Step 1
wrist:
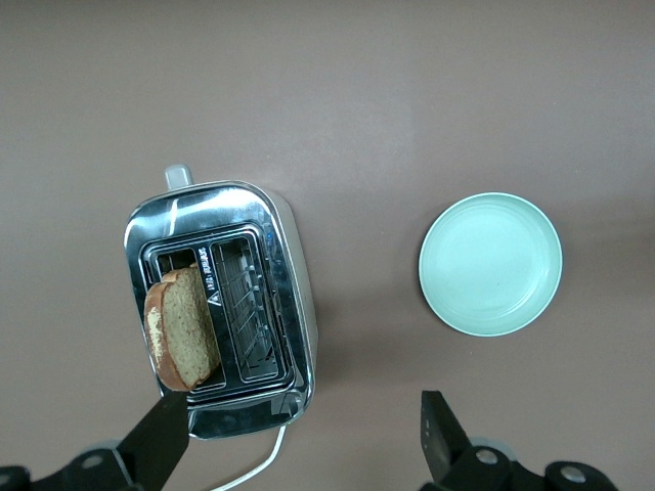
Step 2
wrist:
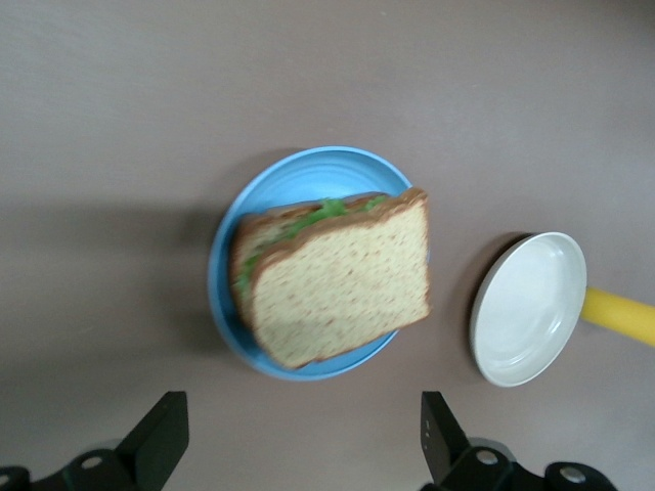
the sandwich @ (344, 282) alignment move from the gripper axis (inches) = right 0.8; up 1.2
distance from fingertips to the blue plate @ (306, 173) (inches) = 7.7
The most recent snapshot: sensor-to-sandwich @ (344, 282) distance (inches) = 10.4
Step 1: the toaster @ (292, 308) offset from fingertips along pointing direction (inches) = 8.5
